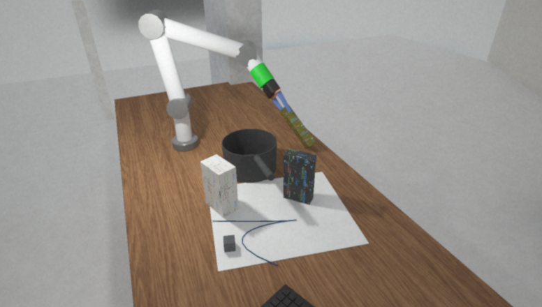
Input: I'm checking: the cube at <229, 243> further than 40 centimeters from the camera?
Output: Yes.
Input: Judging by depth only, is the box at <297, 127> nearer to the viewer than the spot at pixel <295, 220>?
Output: No.
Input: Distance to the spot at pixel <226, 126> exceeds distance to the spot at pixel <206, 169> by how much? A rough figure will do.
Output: Around 57 centimeters.
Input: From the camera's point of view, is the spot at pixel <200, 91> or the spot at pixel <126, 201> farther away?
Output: The spot at pixel <200, 91>.
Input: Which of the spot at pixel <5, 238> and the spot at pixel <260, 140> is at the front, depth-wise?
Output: The spot at pixel <260, 140>.
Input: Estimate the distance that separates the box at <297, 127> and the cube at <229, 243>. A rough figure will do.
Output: Around 60 centimeters.
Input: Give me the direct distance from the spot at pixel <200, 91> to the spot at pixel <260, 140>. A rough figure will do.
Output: Around 82 centimeters.
